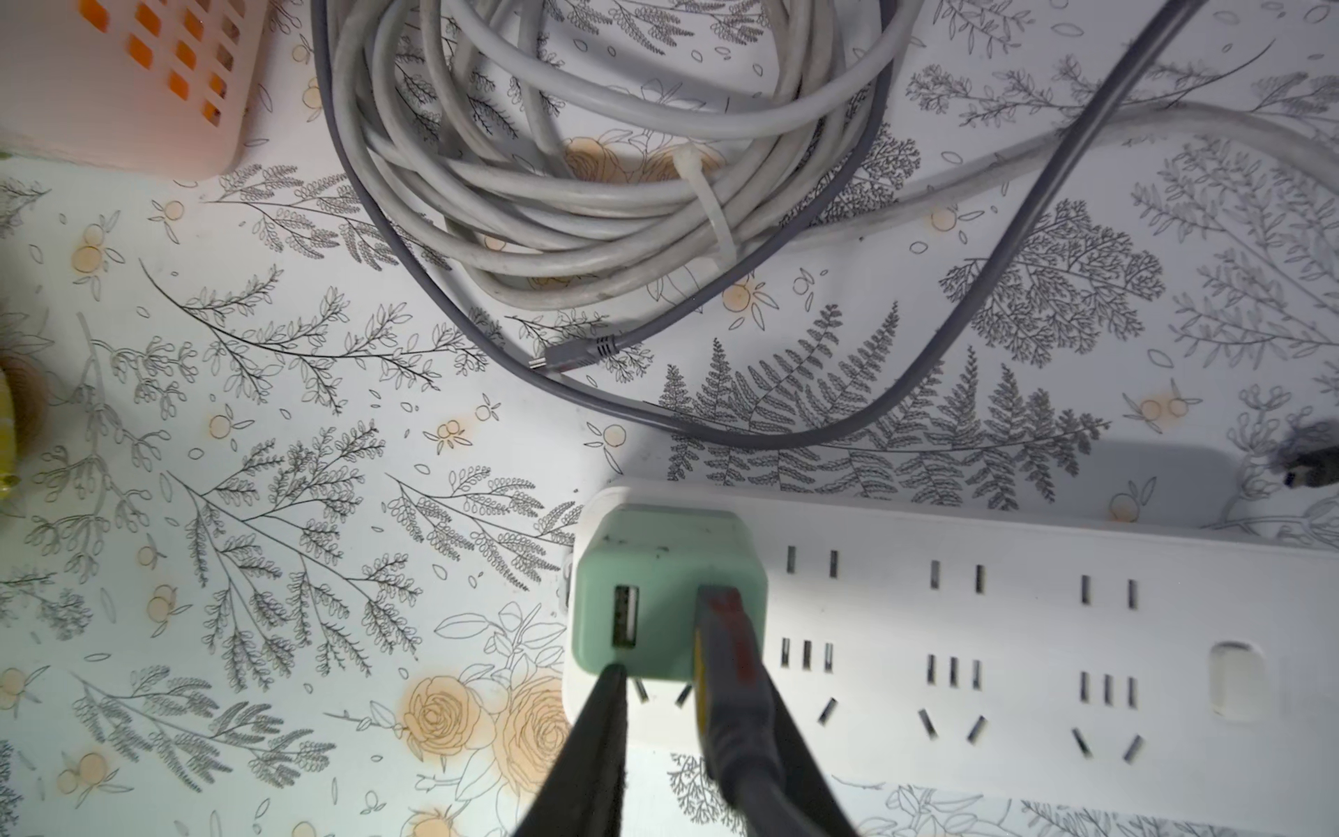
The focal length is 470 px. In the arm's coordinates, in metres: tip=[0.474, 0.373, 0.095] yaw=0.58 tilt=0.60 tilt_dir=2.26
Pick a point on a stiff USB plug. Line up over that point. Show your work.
Stiff USB plug: pixel (725, 653)
Where the gripper would land: (678, 689)
Offset right in the image ≈ 0.009 m
Offset up in the image ≈ 0.012 m
Image right, in the arm's axes = (cos(yaw), sin(yaw)) = (cos(0.58), sin(0.58)) = (0.836, 0.548)
Image up, in the arm's axes = (-sin(yaw), cos(yaw)) = (-0.548, 0.836)
Move = offset right × image right + offset up × image up = 0.009 × (0.836, 0.548) + 0.012 × (-0.548, 0.836) = (0.001, 0.015) m
Target = tip + move = (0.474, 0.373) + (0.001, 0.015) = (0.475, 0.388) m
Distance to move = √(0.001² + 0.015²) = 0.015 m
Lined up before moving (within 0.02 m)? 0.015 < 0.02, so yes
